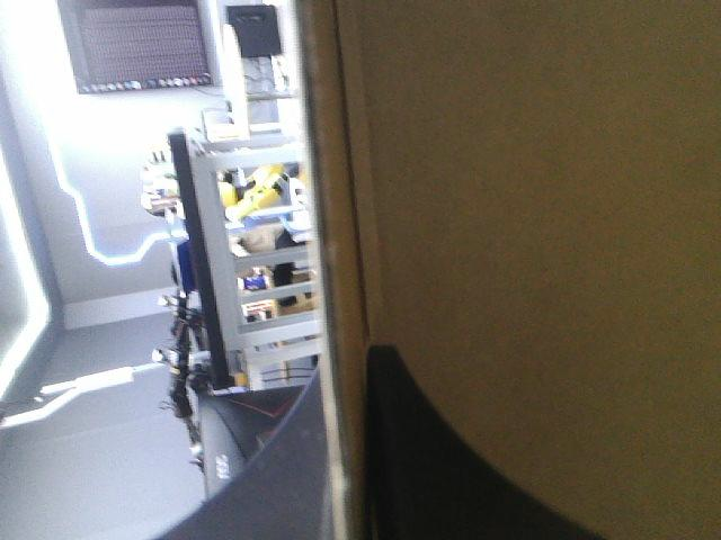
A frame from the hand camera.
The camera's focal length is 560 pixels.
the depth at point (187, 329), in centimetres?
The camera is 187.6 centimetres from point (187, 329).
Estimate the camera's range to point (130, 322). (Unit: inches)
Roughly 166.7 inches.
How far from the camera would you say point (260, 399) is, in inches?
Depth: 62.0 inches.
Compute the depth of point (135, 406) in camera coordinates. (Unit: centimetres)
It's about 347.8 centimetres away.
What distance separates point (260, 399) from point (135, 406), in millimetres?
My estimate is 2271 millimetres.
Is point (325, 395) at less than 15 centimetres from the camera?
yes
